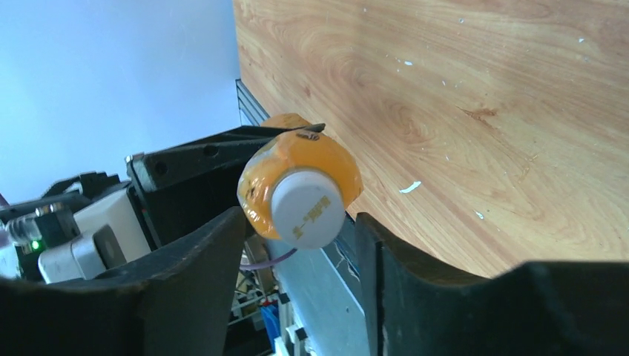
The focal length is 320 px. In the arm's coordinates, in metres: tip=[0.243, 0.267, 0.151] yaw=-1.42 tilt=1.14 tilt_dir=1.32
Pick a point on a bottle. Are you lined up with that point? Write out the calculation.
Bottle: pixel (300, 183)
Where the gripper would land if it went straight down: (359, 196)
Error right in the picture: about 0.013 m (measured parallel to the ground, though from here the point appears left of the landing spot)
Error up in the picture: about 0.024 m
Picture right, in the arm's axes = (cos(yaw), sin(yaw)) = (cos(-1.42), sin(-1.42)) = (0.150, -0.989)
Picture up, in the arm's axes = (-sin(yaw), cos(yaw)) = (0.989, 0.150)
Move = error right * picture right + error up * picture up = 0.013 * (0.150, -0.989) + 0.024 * (0.989, 0.150) = (0.026, -0.009) m
New position = tip + move = (0.243, 0.267) + (0.026, -0.009) = (0.269, 0.258) m
Distance to move = sqrt(0.026^2 + (-0.009)^2) = 0.028 m
Lined up (within 0.02 m)? 0.028 >= 0.02, so no
